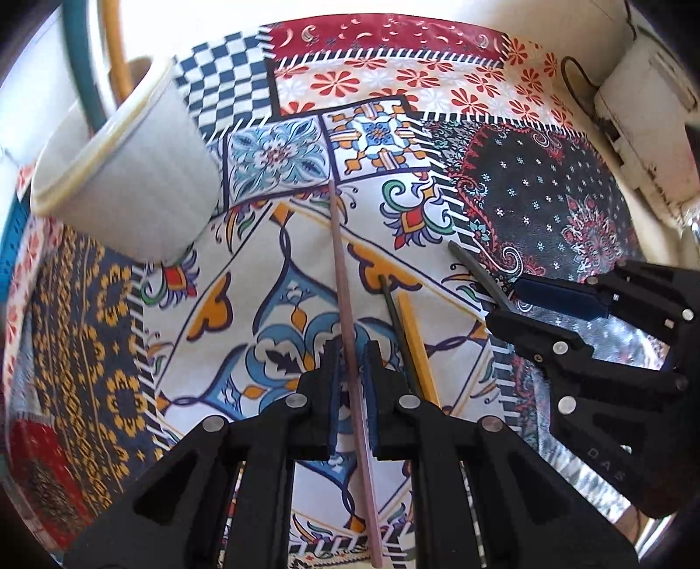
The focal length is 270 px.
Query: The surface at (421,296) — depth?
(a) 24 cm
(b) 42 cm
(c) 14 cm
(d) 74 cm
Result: c
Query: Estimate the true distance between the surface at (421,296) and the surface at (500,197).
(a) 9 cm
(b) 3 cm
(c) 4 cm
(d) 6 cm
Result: a
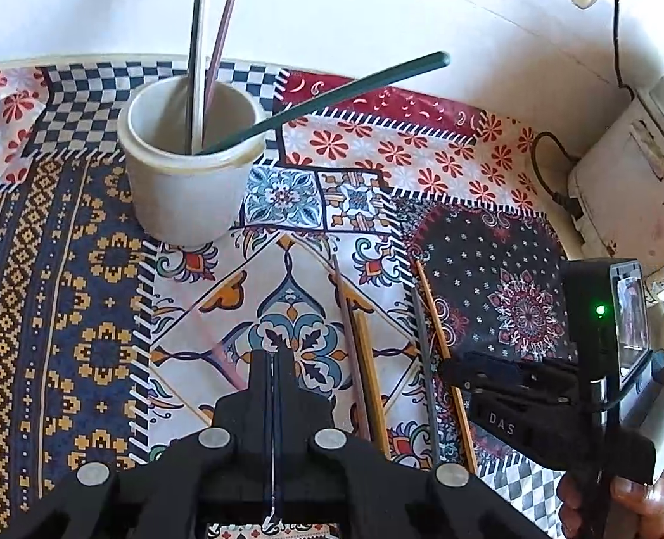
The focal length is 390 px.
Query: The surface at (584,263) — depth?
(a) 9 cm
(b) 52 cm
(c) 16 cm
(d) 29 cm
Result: c
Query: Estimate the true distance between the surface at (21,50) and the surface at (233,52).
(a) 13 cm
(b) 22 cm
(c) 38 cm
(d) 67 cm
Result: b
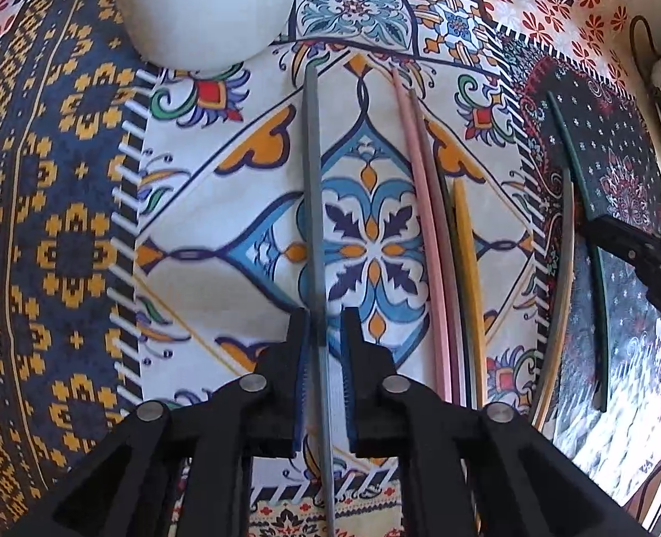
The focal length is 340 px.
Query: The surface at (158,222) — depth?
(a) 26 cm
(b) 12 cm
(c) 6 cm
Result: b
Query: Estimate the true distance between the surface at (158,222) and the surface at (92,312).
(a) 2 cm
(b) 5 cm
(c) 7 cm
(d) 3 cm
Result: b
